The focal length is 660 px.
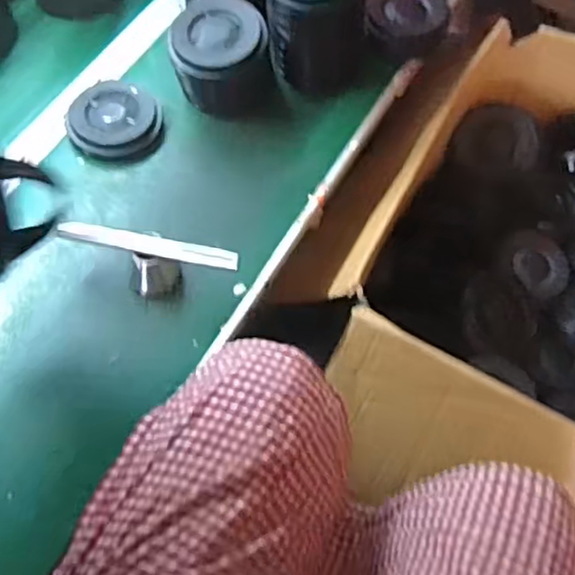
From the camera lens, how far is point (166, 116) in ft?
2.900

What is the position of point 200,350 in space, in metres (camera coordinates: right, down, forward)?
(-0.097, 0.069, 0.718)

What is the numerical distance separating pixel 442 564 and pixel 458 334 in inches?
16.29

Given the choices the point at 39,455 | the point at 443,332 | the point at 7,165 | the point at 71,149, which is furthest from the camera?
the point at 443,332

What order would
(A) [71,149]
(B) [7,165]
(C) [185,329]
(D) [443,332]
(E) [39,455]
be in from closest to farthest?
(B) [7,165] → (E) [39,455] → (C) [185,329] → (A) [71,149] → (D) [443,332]

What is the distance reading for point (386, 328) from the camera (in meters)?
0.776

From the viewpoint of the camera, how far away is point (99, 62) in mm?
918

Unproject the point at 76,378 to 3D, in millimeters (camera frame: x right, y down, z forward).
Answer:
(-227, 97, 698)

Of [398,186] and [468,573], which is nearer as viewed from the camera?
[468,573]

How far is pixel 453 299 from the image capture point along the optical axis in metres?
0.942

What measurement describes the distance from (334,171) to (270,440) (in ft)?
1.322

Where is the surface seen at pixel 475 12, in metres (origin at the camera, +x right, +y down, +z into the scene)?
(0.417, -0.618, 1.521)

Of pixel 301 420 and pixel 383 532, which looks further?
pixel 383 532

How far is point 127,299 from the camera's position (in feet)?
2.427

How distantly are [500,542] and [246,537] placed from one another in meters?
0.208

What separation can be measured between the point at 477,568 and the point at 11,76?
0.805m

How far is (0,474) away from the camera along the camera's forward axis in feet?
2.091

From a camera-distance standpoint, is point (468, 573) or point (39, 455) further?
point (39, 455)

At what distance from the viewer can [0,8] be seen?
90.0 cm

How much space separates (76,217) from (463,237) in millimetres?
572

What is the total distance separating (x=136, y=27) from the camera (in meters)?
0.938

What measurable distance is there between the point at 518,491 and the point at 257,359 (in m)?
0.251

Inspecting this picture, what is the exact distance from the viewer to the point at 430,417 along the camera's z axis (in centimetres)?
77.1
